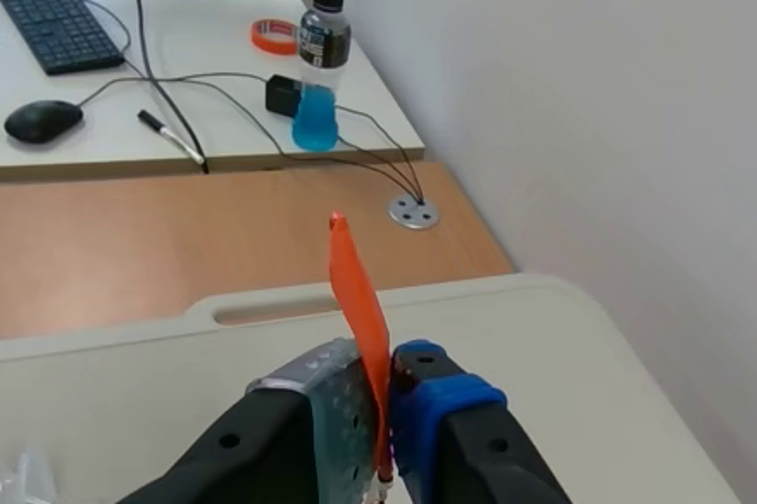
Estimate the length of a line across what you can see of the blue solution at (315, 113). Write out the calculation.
True size ≈ 9.0 cm
Opposite edges: (315, 87), (315, 151)
Size in the image = 151 - 87 = 64 px
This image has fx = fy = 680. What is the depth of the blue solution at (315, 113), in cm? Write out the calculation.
Depth = focal length * true size / size in the image = 680 * 9.0 / 64 = 95.6 cm
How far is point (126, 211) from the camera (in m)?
0.840
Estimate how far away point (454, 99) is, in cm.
101.0
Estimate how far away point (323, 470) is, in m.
0.106
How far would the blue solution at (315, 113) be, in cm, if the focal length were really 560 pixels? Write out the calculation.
Depth = focal length * true size / size in the image = 560 * 9.0 / 64 = 78.8 cm
